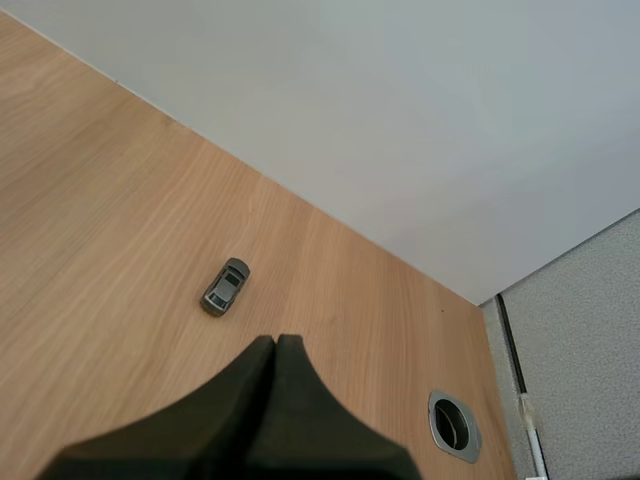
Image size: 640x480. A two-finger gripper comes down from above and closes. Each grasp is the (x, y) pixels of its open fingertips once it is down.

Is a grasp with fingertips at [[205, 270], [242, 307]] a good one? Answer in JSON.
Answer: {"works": true}

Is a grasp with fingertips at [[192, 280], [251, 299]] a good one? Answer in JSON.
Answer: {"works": true}

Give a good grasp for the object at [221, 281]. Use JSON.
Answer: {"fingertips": [[204, 273], [245, 301]]}

